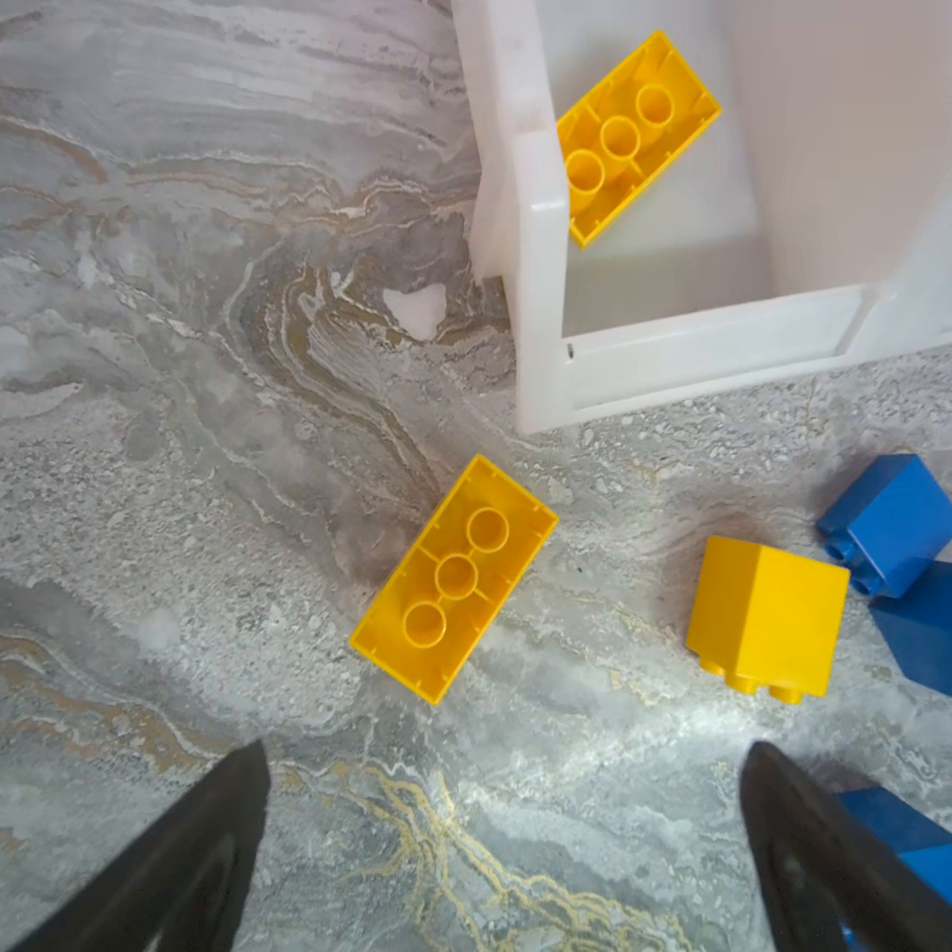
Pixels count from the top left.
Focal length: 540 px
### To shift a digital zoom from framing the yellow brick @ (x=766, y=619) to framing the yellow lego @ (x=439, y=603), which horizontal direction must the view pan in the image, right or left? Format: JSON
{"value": "left"}

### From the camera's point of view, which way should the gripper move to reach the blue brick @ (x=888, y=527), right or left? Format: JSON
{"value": "right"}

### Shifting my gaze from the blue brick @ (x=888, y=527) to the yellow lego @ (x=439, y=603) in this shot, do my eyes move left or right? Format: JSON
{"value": "left"}

